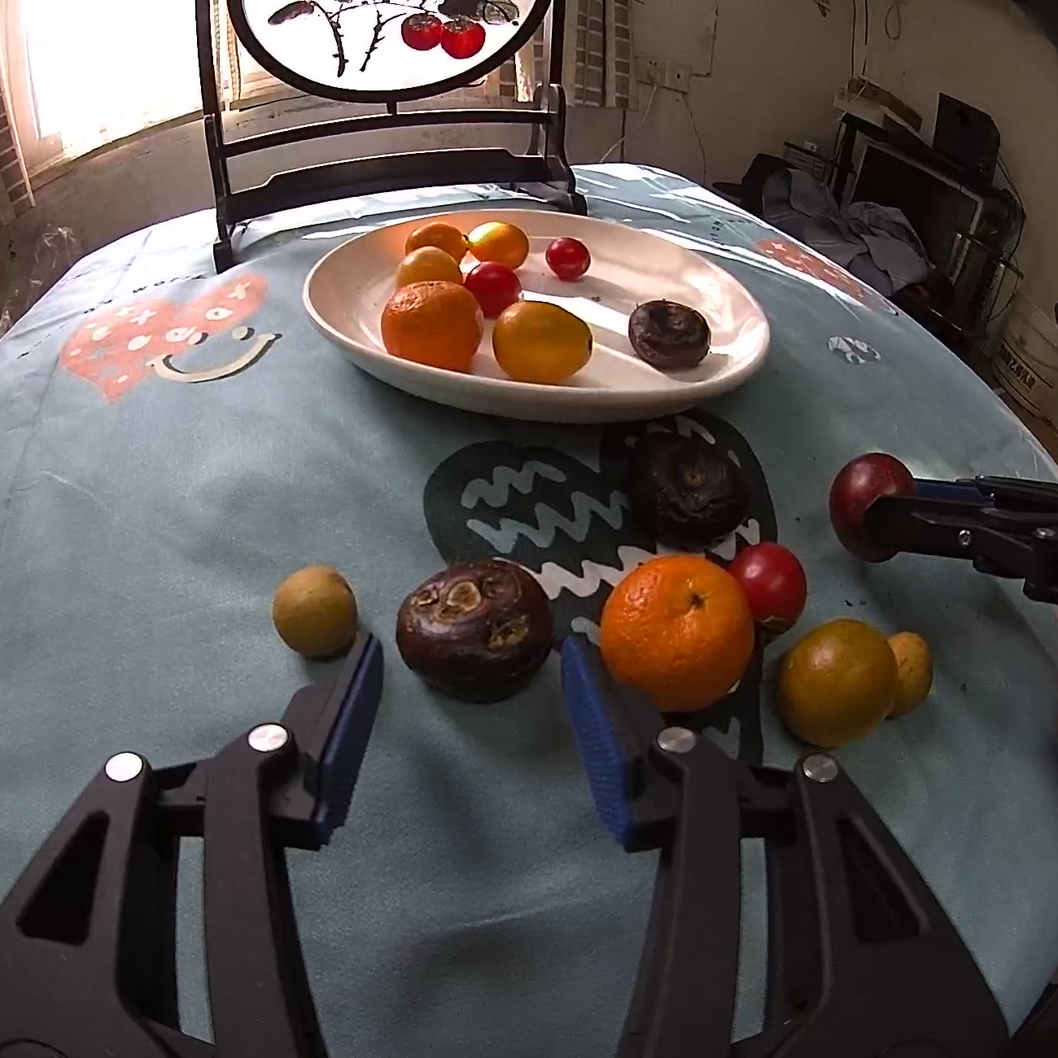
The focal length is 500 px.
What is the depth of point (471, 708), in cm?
13.3
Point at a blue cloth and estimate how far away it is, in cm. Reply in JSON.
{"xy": [102, 523], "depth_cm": 16.8}
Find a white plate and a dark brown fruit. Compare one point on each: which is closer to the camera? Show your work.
White plate: at (635, 266), depth ≈ 31.5 cm
Dark brown fruit: at (472, 633), depth ≈ 12.5 cm
Compare the depths: 12.5 < 31.5
Closer to the camera: dark brown fruit
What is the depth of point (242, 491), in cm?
18.1
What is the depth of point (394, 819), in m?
0.11
